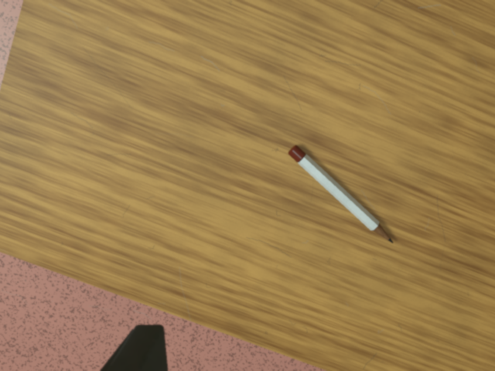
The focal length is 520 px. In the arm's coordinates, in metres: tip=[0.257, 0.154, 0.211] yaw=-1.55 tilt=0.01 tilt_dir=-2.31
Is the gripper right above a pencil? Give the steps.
Pencil: at (337, 191)
Going straight down, the gripper lands at: (324, 164)
Gap right in the image ≈ 0.010 m
Gap up in the image ≈ -0.019 m
Image right, in the arm's axes = (cos(yaw), sin(yaw)) = (cos(-1.55), sin(-1.55)) = (0.021, -1.000)
Image up, in the arm's axes = (-sin(yaw), cos(yaw)) = (1.000, 0.021)
Move = gap right * image right + gap up * image up = 0.010 * (0.021, -1.000) + (-0.019) * (1.000, 0.021) = (-0.019, -0.010) m
Goal = tip + move = (0.257, 0.154) + (-0.019, -0.010) = (0.238, 0.144) m
Distance to move = sqrt((-0.019)^2 + (-0.010)^2) = 0.021 m
Lined up (within 0.02 m)? 0.021 >= 0.02, so no
